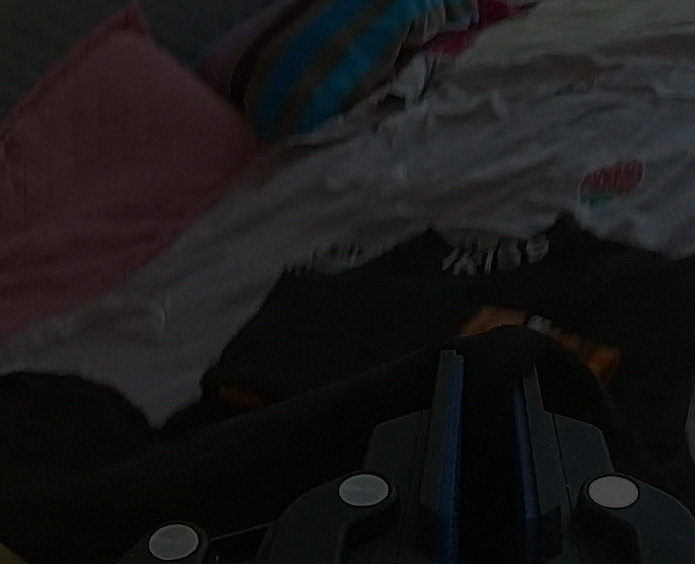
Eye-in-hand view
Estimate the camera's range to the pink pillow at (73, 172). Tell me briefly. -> 93.2 cm, roughly.
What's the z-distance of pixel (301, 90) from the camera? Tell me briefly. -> Maybe 100.0 cm.
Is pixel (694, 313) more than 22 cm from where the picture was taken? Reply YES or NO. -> YES
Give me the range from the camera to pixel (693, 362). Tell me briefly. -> Depth: 28.7 cm.
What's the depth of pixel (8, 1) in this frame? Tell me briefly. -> Maybe 97.0 cm.
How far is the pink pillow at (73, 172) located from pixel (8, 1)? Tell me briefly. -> approx 41.3 cm
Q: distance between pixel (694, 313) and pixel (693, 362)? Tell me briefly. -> Approximately 3.8 cm.
